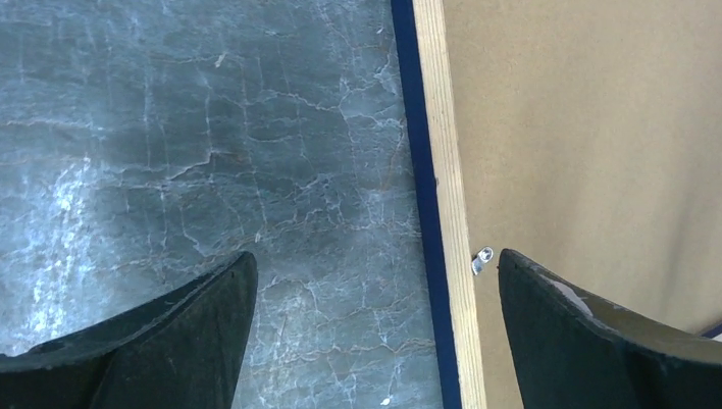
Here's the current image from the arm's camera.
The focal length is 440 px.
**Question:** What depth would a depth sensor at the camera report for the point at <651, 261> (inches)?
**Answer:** 11.0 in

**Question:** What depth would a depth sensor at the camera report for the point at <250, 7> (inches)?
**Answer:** 6.9 in

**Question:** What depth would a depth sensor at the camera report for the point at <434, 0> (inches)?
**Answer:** 7.4 in

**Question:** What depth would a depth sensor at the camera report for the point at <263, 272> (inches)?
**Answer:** 7.4 in

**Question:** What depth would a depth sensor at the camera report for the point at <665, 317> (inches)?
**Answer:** 11.6 in

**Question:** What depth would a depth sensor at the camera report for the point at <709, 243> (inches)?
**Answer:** 11.8 in

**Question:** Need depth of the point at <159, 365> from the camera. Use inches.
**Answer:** 3.3 in

